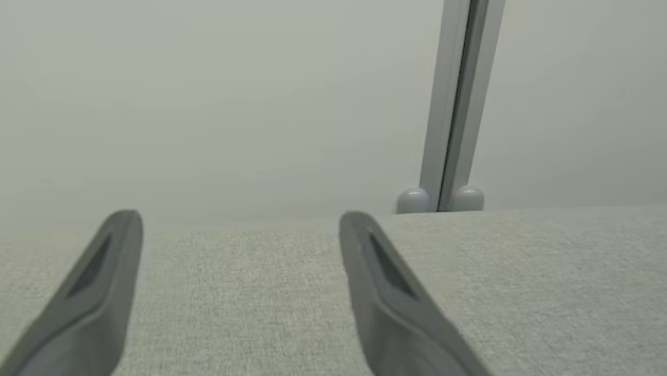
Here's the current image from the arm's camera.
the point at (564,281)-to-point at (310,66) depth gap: 30.2cm.
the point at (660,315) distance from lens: 27.4cm.
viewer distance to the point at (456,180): 70.7cm.
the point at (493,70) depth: 64.2cm.
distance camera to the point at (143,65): 56.5cm.
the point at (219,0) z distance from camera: 55.0cm.
